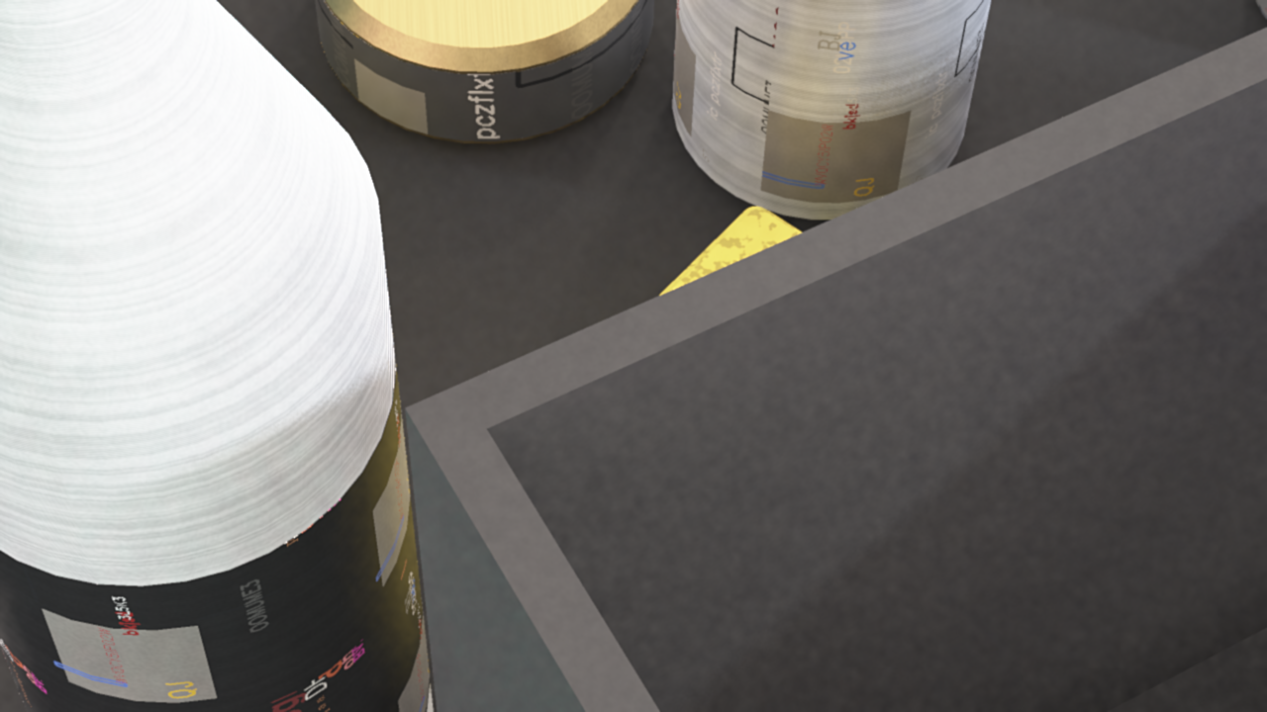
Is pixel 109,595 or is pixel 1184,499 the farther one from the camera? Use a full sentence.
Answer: Given pixel 109,595 and pixel 1184,499, the farther one from the lens is pixel 1184,499.
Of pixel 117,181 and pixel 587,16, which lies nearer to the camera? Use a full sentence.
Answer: Weighing pixel 117,181 against pixel 587,16 for camera distance, the nearer is pixel 117,181.
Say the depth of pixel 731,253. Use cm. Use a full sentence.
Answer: Along the camera's viewing axis, pixel 731,253 is 57.0 cm out.
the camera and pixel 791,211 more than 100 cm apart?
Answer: no
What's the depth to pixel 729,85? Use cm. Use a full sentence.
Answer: In camera coordinates, pixel 729,85 has a depth of 57.5 cm.
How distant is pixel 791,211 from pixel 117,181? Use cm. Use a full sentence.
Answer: The 3D distance between pixel 117,181 and pixel 791,211 comes to 29.2 cm.
